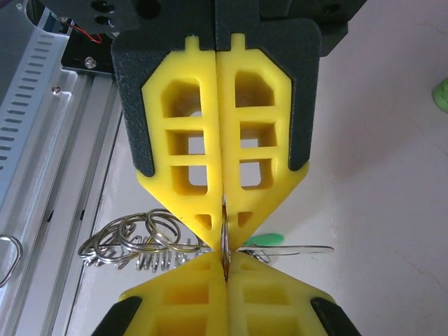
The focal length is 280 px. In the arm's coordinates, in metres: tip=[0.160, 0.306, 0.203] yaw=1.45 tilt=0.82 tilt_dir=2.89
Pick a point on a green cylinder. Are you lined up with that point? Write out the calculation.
Green cylinder: at (441, 90)
Where the gripper would land, going straight down: (198, 266)
Gap right in the picture ≈ 0.314 m
Gap up in the picture ≈ 0.220 m
Picture right, in the arm's axes = (cos(yaw), sin(yaw)) = (cos(1.45), sin(1.45)) = (0.121, 0.993)
Picture up, in the arm's axes = (-sin(yaw), cos(yaw)) = (-0.993, 0.121)
Move = gap right * picture right + gap up * picture up = 0.314 * (0.121, 0.993) + 0.220 * (-0.993, 0.121) = (-0.180, 0.338) m
Target = tip + move = (0.160, 0.306) + (-0.180, 0.338) = (-0.020, 0.644) m
Distance to move = sqrt((-0.180)^2 + 0.338^2) = 0.383 m
Lined up (within 0.02 m)? 0.383 >= 0.02, so no
